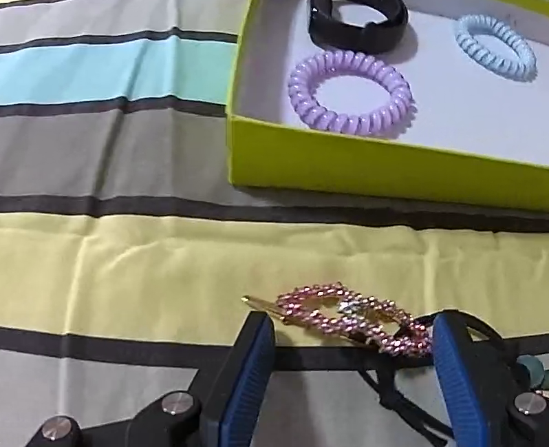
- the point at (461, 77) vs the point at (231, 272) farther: point at (461, 77)
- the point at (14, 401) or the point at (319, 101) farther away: point at (319, 101)
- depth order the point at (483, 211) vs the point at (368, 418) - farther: point at (483, 211)
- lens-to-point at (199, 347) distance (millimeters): 125
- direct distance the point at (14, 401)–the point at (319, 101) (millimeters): 165
